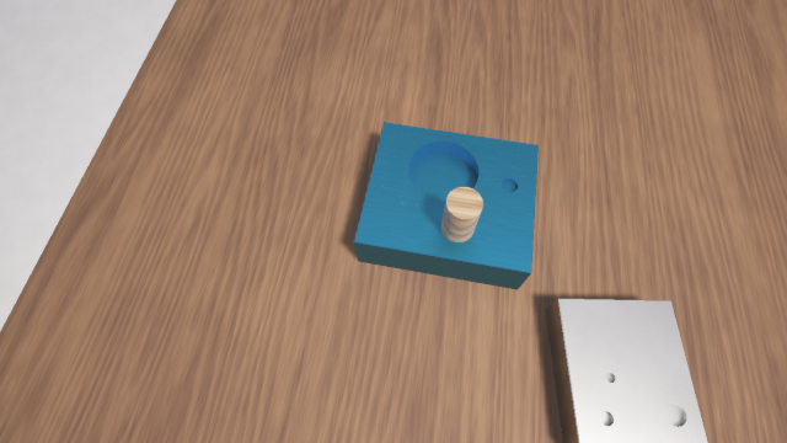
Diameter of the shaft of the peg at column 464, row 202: 0.020m
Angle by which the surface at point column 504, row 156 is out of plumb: 90°
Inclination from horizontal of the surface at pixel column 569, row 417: 89°
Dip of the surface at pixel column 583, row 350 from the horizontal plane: 0°
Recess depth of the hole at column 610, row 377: 0.003m
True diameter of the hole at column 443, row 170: 0.046m
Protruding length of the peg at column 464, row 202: 0.031m
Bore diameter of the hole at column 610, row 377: 0.005m
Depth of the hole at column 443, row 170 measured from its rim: 0.012m
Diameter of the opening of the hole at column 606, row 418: 0.007m
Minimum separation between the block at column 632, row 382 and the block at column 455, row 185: 0.020m
